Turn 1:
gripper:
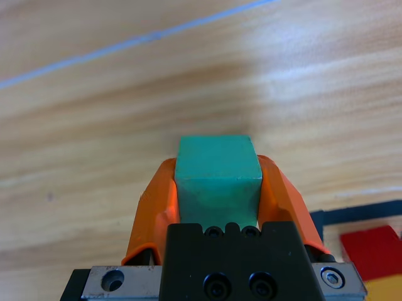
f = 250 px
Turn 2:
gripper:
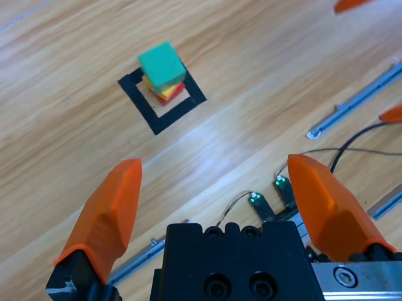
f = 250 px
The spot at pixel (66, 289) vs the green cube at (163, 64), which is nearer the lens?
the spot at pixel (66, 289)
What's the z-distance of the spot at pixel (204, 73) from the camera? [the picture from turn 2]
approximately 0.402 m
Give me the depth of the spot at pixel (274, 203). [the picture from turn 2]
approximately 0.426 m
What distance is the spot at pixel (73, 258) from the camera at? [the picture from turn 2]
approximately 0.076 m
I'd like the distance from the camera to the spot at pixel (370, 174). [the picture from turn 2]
approximately 0.448 m
